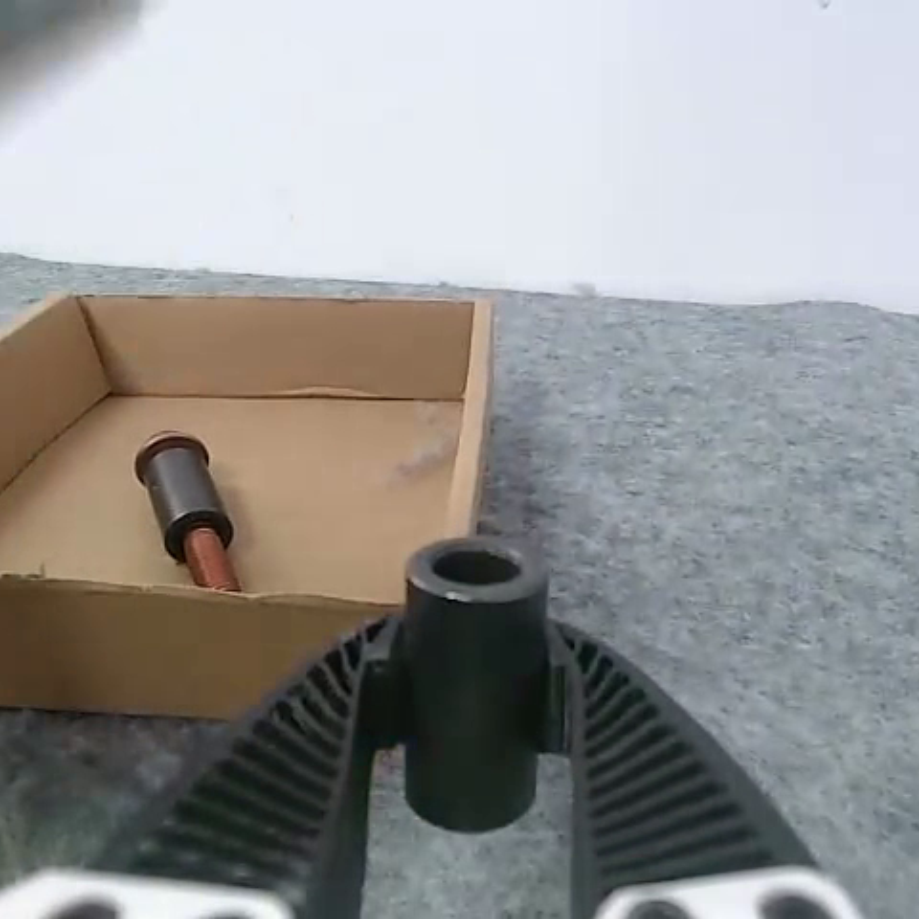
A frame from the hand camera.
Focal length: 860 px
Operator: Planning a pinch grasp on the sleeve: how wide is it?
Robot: 0.020 metres
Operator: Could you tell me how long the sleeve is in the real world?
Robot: 0.040 metres
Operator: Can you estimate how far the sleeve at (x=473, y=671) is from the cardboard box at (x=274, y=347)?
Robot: 0.222 metres
